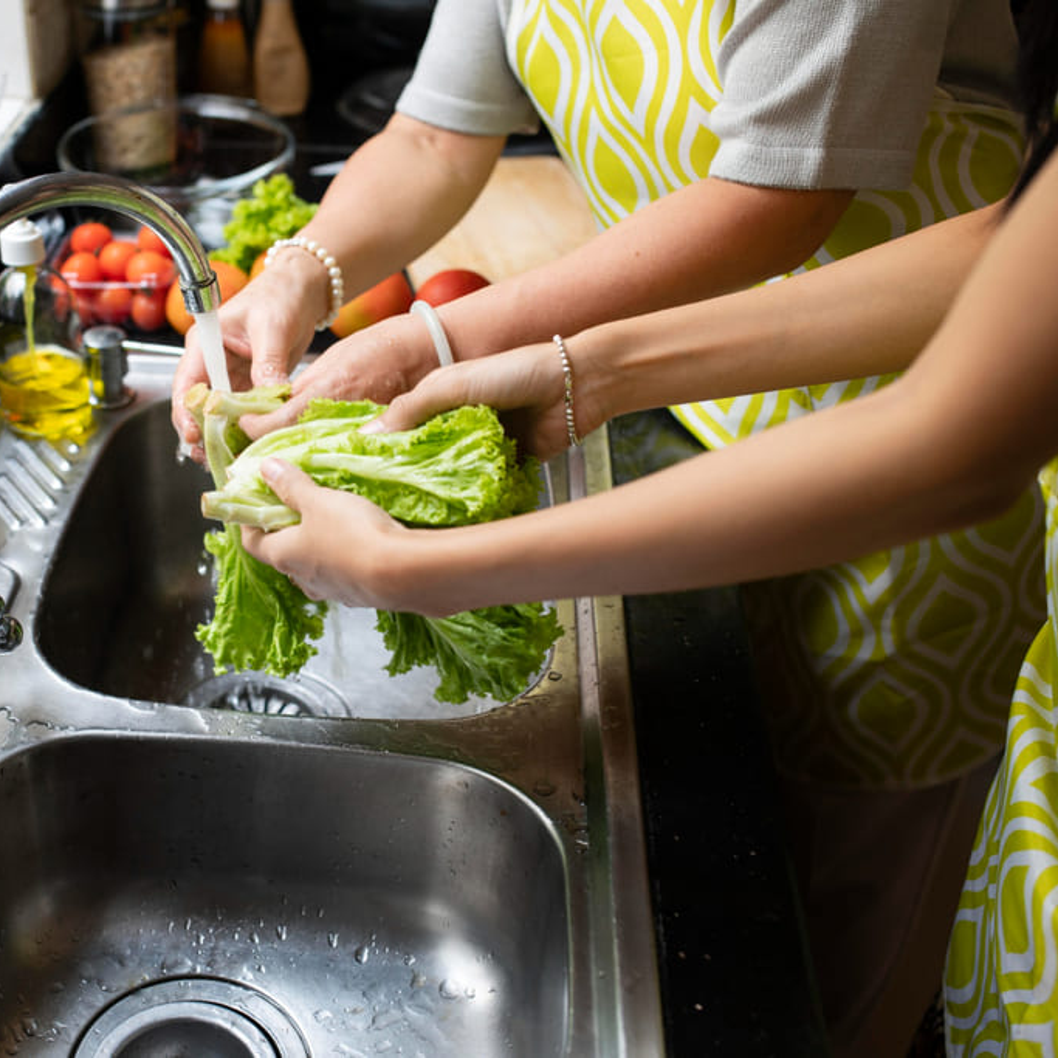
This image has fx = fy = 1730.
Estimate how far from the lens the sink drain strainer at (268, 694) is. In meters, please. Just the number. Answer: 1.31
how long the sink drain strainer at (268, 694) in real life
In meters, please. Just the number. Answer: 0.12
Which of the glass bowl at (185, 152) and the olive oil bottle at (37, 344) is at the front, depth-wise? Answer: olive oil bottle
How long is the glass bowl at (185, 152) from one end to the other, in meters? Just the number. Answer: 0.23
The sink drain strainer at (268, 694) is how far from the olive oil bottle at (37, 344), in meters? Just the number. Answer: 0.33
